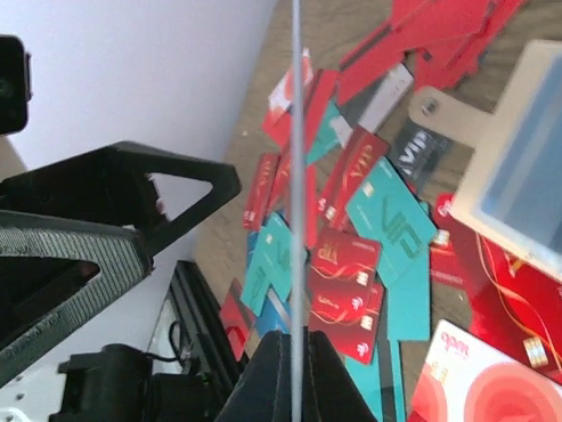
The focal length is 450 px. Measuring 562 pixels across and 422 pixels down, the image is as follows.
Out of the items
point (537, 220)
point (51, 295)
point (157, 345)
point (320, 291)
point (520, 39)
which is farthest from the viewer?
point (157, 345)

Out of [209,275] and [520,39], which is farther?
[209,275]

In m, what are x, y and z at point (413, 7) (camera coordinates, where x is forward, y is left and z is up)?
(0.341, -0.104, 0.160)

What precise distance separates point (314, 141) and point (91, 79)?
0.381 metres

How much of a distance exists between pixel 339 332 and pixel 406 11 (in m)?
0.255

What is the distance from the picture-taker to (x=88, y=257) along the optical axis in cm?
14.0

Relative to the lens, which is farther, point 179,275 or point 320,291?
point 179,275

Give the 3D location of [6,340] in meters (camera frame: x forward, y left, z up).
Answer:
(0.154, 0.094, -0.044)

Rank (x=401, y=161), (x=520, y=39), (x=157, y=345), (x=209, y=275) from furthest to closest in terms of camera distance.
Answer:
(x=157, y=345), (x=209, y=275), (x=401, y=161), (x=520, y=39)

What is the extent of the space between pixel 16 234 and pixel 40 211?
0.066 metres

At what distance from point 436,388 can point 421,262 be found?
72 mm

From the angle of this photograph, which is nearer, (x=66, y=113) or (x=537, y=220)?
(x=537, y=220)

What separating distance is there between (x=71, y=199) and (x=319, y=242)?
0.716 ft

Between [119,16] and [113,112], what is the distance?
135 mm

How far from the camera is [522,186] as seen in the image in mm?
218

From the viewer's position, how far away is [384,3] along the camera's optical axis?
38.2 cm

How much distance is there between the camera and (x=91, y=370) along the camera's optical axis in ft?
1.402

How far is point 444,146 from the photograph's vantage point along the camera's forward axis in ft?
0.929

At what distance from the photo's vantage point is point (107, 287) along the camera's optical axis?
0.471 ft

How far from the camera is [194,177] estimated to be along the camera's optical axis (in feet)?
0.741

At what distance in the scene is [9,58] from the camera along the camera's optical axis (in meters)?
0.189

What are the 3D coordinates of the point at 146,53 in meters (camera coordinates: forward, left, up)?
(0.647, 0.198, 0.232)

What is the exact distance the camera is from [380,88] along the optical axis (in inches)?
14.03
